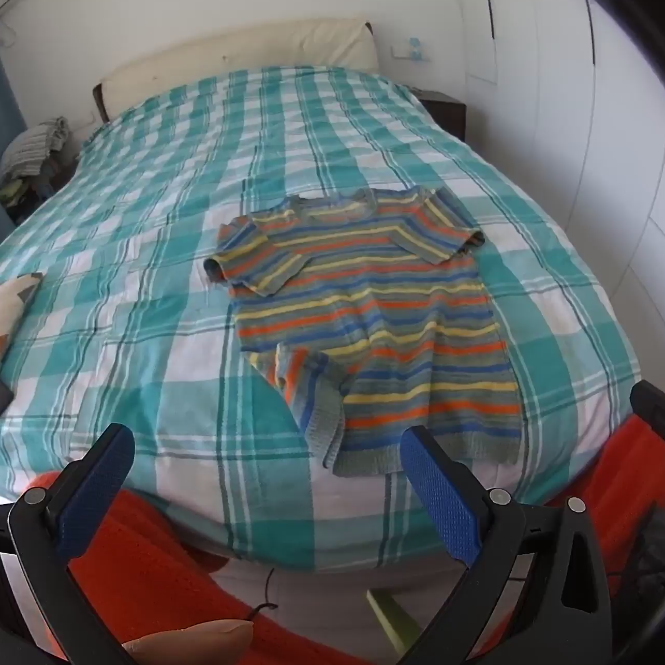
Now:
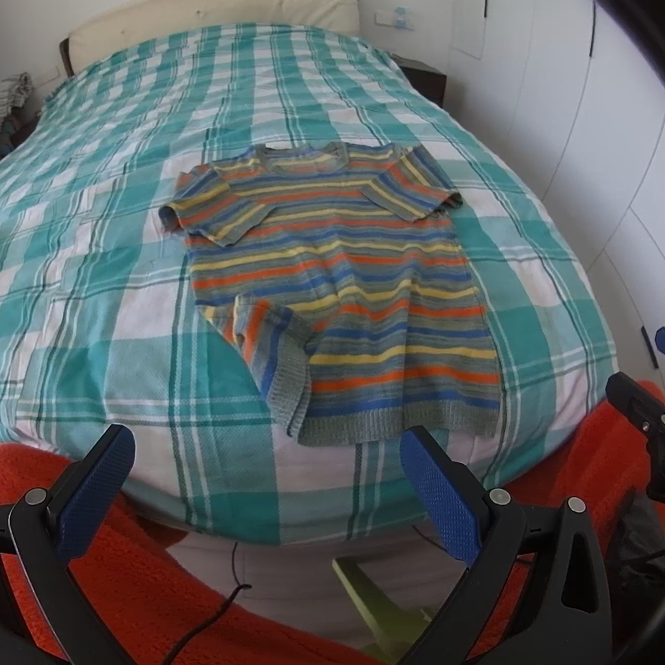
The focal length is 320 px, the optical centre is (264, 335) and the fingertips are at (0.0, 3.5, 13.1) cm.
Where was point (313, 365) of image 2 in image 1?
[347, 404]
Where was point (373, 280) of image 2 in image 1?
[401, 323]
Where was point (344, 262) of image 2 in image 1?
[375, 308]
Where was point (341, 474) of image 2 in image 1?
[371, 502]
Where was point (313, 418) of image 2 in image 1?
[347, 452]
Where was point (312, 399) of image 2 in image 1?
[346, 435]
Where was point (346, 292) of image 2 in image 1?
[376, 337]
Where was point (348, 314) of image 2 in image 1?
[378, 357]
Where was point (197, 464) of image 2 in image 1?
[240, 494]
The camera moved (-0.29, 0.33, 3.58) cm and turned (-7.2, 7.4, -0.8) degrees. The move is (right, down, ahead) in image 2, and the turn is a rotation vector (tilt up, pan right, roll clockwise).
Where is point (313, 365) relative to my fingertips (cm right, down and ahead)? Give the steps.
In image 1: (347, 404)
Lens distortion: too large to triangulate
Depth ≈ 28.3 cm
Right of the camera = (x - centre x) × depth / focal length = (313 - 264) × 28.3 / 320 = 4.3 cm
Down from the camera = (y - centre y) × depth / focal length = (365 - 335) × 28.3 / 320 = 2.7 cm
From the fingertips = (right, down, depth) - fingertips = (4.3, 2.7, 28.3) - (0.0, 3.5, 13.1) = (4.3, -0.8, 15.2) cm
Between the fingers? no
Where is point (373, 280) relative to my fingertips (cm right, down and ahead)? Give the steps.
In image 1: (401, 323)
Lens distortion: too large to triangulate
Depth ≈ 33.7 cm
Right of the camera ≈ 12.0 cm
Down from the camera ≈ -6.2 cm
From the fingertips = (right, down, depth) - fingertips = (12.0, -6.2, 33.7) - (0.0, 3.5, 13.1) = (12.0, -9.7, 20.6) cm
Between the fingers? no
